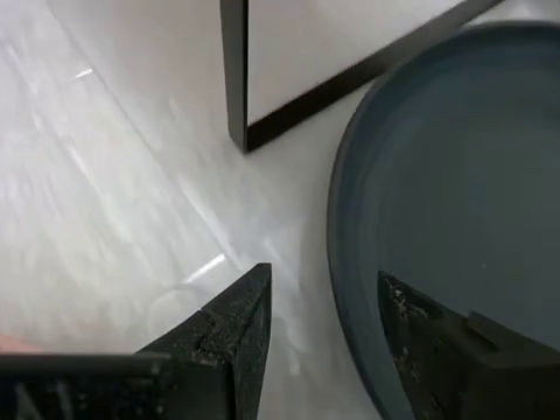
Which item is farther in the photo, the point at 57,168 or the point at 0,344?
the point at 57,168

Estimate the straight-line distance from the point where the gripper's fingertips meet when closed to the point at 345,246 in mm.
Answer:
28

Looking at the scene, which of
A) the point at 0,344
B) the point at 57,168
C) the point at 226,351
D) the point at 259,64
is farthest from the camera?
the point at 259,64

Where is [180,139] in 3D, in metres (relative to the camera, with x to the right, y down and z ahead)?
(-0.040, -0.029, 0.153)

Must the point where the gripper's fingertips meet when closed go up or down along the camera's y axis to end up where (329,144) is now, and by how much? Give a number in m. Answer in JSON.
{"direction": "up", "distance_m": 0.047}

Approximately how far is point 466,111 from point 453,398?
12.4cm

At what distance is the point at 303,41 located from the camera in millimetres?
176

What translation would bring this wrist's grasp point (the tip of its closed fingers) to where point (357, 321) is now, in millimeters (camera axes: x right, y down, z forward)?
(15, 18, 17)

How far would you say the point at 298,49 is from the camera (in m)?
0.174

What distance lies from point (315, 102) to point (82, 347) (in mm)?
130

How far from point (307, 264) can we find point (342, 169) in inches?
1.48

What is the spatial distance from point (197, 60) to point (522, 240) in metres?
0.153

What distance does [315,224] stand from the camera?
147mm

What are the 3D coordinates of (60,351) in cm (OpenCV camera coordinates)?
(-7.2, 4.7, 12.3)

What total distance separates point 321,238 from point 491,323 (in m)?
0.082

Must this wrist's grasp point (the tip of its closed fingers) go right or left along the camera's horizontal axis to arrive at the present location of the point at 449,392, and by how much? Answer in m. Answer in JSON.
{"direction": "right", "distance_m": 0.019}

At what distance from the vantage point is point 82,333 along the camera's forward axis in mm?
126

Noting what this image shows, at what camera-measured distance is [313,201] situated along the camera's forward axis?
0.150 metres

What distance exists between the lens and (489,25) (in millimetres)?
153

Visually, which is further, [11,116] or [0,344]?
[11,116]

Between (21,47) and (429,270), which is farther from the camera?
(21,47)

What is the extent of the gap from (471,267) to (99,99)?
160mm

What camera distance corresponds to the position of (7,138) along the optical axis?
0.474 feet

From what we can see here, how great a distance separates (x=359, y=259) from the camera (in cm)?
13.4

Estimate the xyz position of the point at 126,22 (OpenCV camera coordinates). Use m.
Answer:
(-0.069, -0.084, 0.168)

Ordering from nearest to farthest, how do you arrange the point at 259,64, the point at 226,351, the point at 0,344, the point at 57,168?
the point at 226,351
the point at 0,344
the point at 57,168
the point at 259,64

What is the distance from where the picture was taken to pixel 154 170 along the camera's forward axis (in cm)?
14.7
